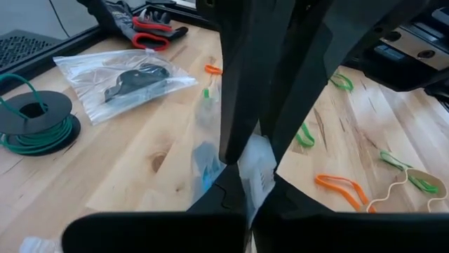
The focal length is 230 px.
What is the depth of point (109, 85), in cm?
31.9
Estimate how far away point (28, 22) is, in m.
1.810
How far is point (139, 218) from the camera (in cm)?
3.4
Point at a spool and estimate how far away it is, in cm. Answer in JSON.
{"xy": [17, 126], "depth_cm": 21.7}
